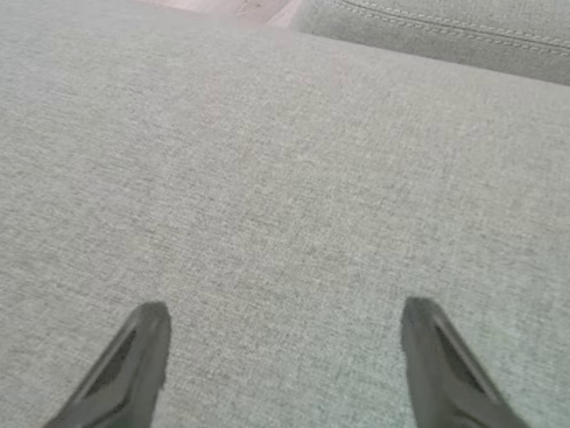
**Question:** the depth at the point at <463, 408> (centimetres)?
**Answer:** The range from the camera to the point at <463, 408> is 8 cm.

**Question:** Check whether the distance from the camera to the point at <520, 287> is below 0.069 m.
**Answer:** no

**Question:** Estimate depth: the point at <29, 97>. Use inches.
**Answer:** The depth of the point at <29, 97> is 10 in.

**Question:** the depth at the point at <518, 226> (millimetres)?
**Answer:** The distance from the camera to the point at <518, 226> is 188 mm.

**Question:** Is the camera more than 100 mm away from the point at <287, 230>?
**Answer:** yes

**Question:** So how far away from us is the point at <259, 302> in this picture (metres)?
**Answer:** The estimated depth of the point at <259, 302> from the camera is 0.16 m.

